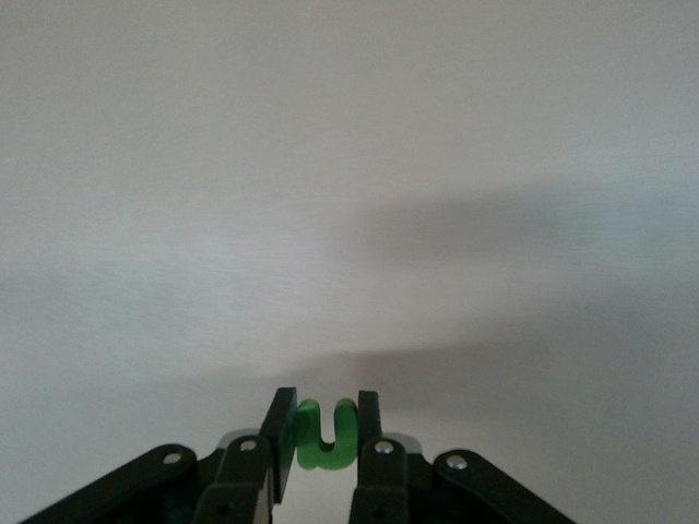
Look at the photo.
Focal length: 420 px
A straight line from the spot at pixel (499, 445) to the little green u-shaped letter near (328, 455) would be 8.8 cm long.
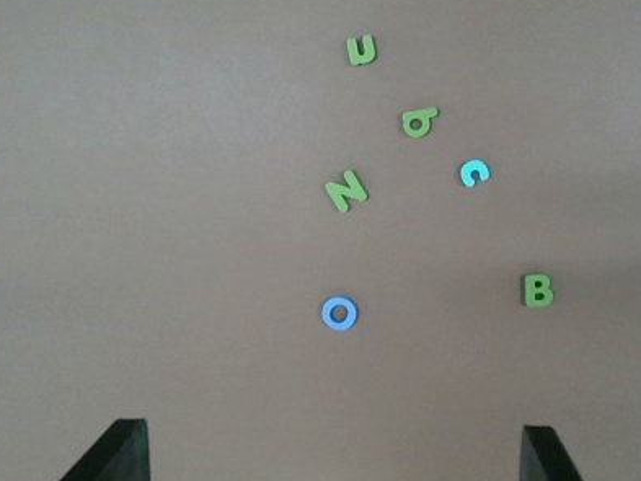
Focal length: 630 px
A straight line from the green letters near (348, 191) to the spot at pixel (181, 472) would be 33.1 cm long.
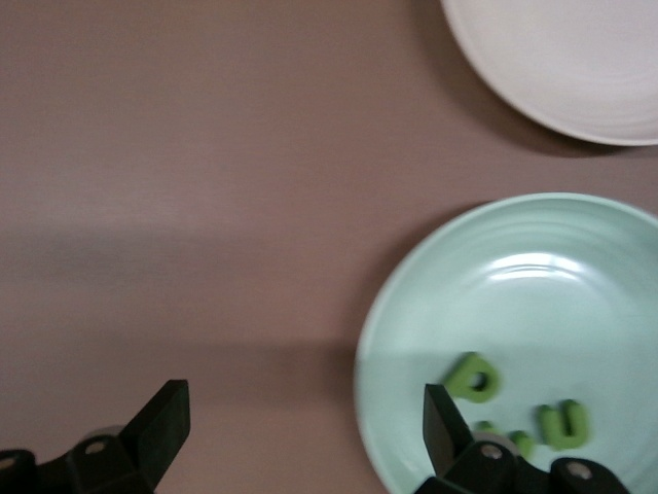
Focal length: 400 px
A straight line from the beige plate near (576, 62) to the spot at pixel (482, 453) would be 21.5 cm long.
